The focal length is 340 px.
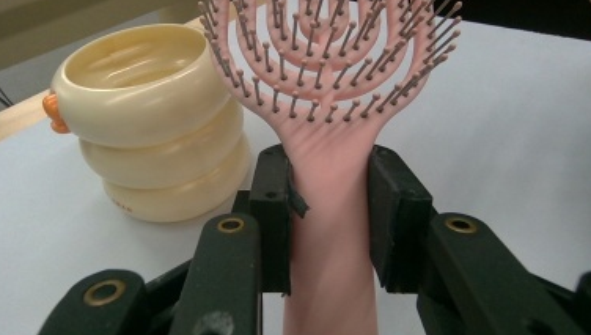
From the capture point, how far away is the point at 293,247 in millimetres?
94

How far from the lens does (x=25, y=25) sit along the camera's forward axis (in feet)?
3.77

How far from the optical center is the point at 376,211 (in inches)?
3.53

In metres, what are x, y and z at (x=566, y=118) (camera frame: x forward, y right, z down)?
(0.283, 0.224, -0.040)

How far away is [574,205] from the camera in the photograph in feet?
0.73

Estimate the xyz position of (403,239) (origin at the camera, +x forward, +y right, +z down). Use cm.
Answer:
(8.1, 2.5, 1.7)

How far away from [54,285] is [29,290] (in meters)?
0.01

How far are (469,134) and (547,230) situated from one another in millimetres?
94

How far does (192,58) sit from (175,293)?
0.605ft

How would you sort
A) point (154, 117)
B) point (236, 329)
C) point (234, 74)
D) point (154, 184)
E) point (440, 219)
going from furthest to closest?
point (154, 184)
point (154, 117)
point (234, 74)
point (440, 219)
point (236, 329)

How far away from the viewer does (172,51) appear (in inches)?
8.98

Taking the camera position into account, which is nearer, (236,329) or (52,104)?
(236,329)

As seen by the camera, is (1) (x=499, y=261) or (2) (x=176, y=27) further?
(2) (x=176, y=27)

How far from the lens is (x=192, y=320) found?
0.166 feet

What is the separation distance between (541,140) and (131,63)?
0.31m

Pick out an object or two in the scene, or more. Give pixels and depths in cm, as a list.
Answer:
- pink vented hairbrush (326, 66): 8.9 cm

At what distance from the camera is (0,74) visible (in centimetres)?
116.9

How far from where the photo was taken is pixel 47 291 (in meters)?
0.20
